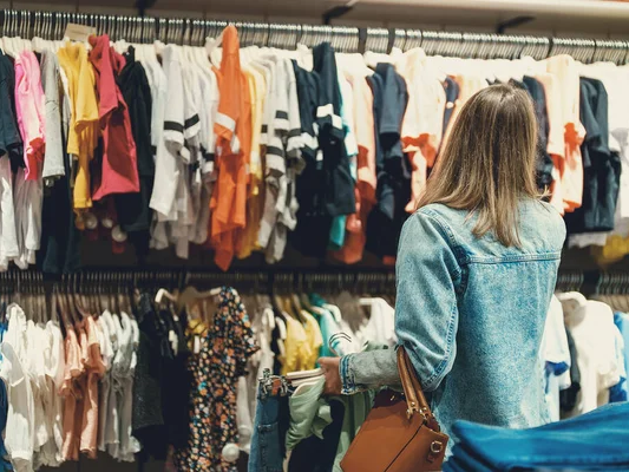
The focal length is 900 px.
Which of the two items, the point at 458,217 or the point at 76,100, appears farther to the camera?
the point at 76,100

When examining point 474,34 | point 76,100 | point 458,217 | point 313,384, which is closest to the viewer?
point 458,217

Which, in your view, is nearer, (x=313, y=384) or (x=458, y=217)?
(x=458, y=217)

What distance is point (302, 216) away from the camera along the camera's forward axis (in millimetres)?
3543

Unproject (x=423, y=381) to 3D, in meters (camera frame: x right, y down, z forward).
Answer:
(0.23, 0.31, 1.90)

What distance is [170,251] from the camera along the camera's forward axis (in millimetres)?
3997

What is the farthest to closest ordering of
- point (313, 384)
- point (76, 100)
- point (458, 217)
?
point (76, 100), point (313, 384), point (458, 217)

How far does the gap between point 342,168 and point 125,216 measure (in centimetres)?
82

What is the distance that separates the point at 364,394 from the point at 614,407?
4.40 ft

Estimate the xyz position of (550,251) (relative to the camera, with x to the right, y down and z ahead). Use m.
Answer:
(0.53, 0.04, 2.01)

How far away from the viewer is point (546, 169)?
3.46m

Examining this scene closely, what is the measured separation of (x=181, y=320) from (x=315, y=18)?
1.53m

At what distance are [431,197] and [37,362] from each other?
185cm

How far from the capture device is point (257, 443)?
2.52 meters

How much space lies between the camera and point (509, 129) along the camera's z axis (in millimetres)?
1967

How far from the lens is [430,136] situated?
3.46 meters

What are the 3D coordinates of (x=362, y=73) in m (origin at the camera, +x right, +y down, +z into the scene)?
(0.19, -0.65, 3.61)

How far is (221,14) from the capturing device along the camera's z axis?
13.1ft

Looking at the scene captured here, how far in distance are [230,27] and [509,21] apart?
59.6 inches

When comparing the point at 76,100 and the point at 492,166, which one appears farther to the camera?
the point at 76,100

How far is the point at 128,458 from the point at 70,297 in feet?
2.19

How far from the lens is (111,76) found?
10.5 feet

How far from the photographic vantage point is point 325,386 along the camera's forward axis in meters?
2.35
